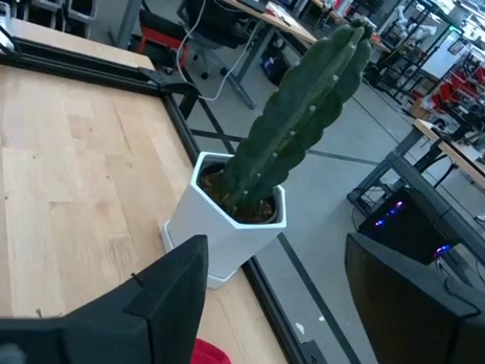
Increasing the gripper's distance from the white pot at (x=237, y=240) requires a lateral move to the right.
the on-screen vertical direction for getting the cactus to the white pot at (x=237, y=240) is down
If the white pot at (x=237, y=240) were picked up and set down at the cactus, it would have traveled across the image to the right.
